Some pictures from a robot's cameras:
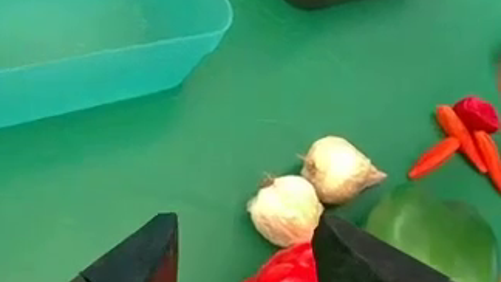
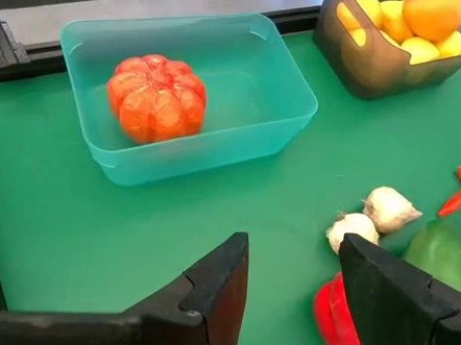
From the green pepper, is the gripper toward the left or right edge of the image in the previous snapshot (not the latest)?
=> left
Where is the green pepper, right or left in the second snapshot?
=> right
